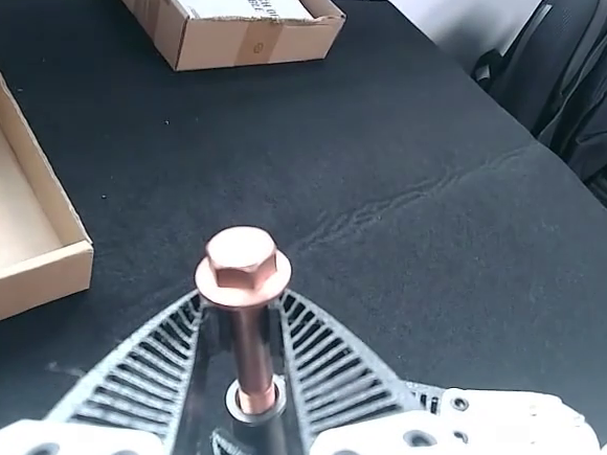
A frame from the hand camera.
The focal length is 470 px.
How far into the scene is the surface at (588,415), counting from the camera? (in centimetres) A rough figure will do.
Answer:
36
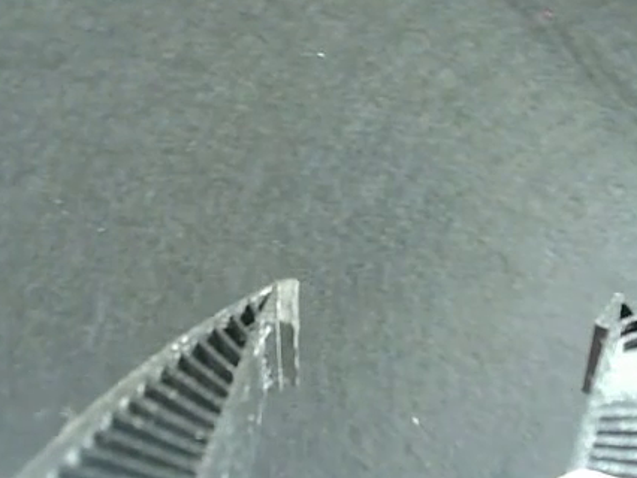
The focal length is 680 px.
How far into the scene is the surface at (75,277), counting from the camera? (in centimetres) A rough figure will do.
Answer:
19
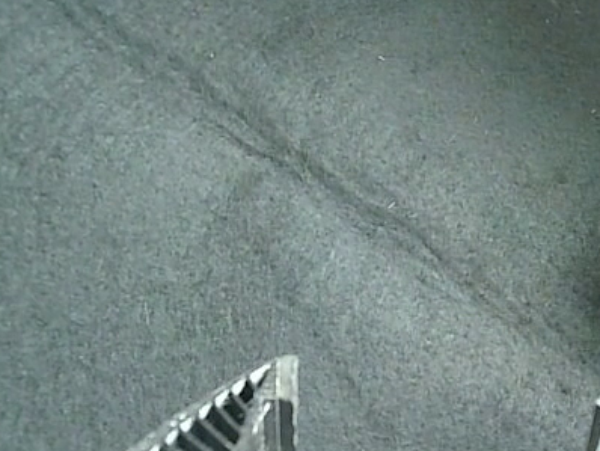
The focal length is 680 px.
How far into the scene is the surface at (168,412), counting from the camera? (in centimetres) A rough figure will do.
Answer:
16
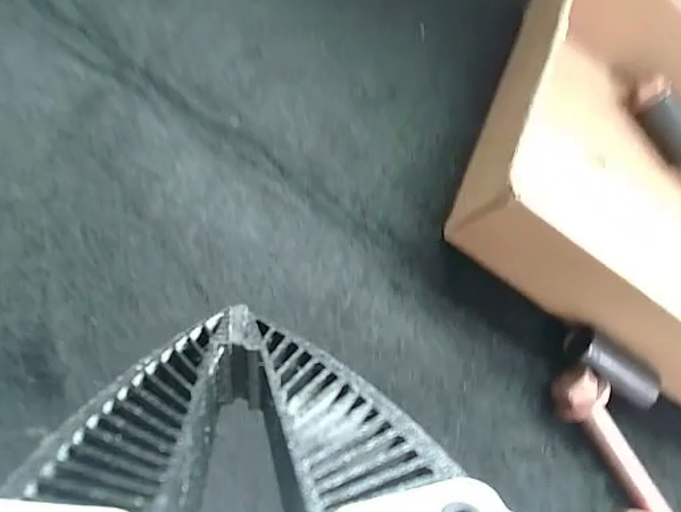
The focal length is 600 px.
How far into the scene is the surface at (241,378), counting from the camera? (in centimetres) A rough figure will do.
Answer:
11
